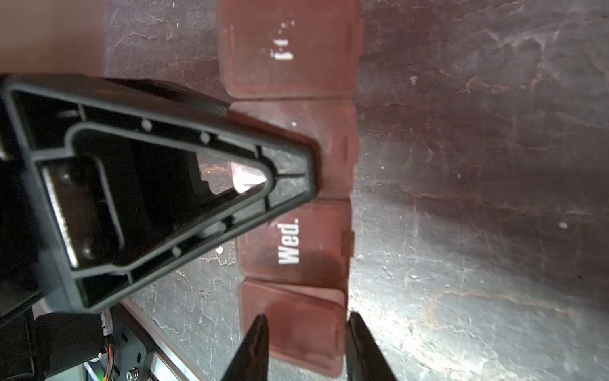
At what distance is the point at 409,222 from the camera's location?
0.18m

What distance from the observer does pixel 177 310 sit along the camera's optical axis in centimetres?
29.9

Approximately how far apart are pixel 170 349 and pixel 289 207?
0.999 ft

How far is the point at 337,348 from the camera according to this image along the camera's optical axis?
0.09 meters

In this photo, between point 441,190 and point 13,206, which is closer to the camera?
point 13,206

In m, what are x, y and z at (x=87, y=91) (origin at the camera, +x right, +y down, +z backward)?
(-0.056, -0.024, -0.069)

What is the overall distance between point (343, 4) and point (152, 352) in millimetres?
372

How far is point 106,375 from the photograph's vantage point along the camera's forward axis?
34.5 centimetres

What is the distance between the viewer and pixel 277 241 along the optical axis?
90 millimetres

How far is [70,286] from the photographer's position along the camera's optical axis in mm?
78

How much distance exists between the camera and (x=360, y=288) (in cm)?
19.8

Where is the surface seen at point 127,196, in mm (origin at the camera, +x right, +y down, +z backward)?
(-55, 2, -84)

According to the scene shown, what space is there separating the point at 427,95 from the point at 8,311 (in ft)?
0.70

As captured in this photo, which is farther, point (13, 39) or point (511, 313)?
point (511, 313)

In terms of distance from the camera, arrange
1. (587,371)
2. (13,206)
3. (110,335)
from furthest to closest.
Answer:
(110,335)
(587,371)
(13,206)

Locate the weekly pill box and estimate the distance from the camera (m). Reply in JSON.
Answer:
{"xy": [295, 242], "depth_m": 0.089}

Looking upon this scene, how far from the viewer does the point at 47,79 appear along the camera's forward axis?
0.07 m

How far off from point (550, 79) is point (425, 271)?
0.405ft
